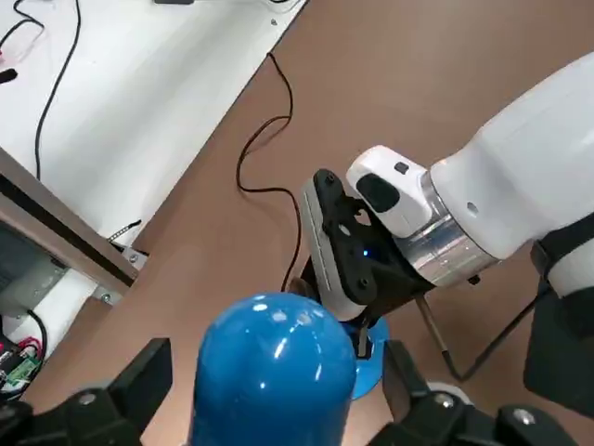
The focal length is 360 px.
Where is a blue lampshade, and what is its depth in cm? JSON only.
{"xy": [273, 371], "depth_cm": 11.9}
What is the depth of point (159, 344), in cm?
13.1
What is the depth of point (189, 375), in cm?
42.0
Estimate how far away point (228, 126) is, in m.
0.599
